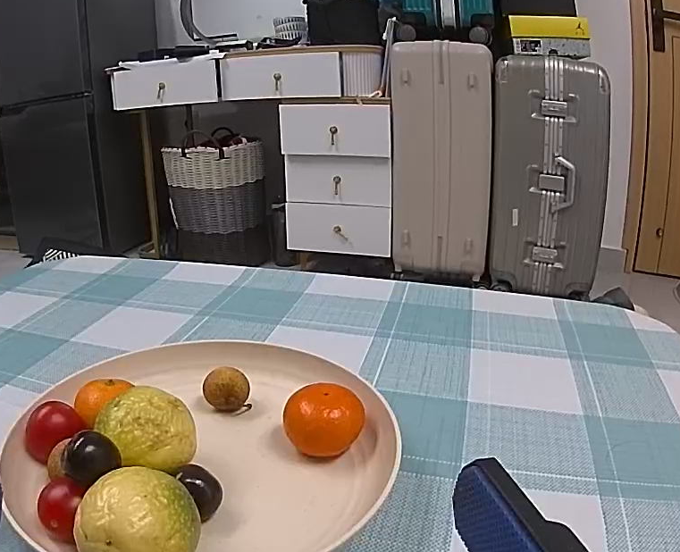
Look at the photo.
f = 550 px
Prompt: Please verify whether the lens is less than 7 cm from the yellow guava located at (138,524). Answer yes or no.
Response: No

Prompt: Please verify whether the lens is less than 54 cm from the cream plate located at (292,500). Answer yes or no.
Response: Yes

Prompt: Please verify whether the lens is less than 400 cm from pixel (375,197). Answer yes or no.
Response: Yes

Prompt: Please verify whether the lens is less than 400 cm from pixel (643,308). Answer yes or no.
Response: Yes

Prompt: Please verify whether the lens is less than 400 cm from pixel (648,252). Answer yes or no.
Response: Yes

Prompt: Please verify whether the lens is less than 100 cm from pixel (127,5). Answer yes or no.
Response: No

